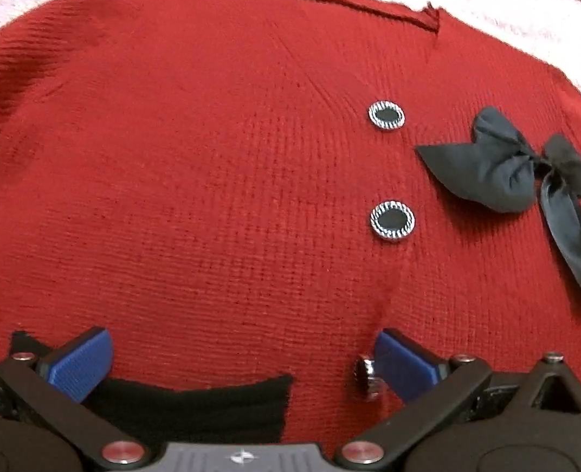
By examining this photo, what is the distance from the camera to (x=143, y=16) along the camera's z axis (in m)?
0.232

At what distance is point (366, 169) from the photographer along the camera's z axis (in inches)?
8.22

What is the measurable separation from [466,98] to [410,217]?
130 millimetres

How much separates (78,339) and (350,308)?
0.110 meters

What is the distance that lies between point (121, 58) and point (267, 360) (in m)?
0.190

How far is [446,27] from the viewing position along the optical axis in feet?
0.982

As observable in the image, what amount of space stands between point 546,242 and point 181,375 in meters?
0.217

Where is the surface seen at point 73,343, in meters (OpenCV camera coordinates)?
(-0.065, 0.033, 0.107)

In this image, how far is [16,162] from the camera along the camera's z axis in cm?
16.9

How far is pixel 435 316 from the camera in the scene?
17.8 centimetres

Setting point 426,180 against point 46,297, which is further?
point 426,180

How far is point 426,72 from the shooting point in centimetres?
26.6

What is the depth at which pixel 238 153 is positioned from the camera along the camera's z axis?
198 mm

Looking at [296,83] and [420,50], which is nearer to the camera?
[296,83]

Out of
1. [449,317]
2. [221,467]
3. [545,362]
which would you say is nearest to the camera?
[221,467]

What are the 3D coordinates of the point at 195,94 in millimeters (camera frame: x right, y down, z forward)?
(-52, -79, 212)

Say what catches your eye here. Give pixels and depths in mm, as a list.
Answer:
- bow (509,162): 233 mm
- cardigan (191,156): 192 mm

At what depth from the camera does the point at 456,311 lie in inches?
7.15
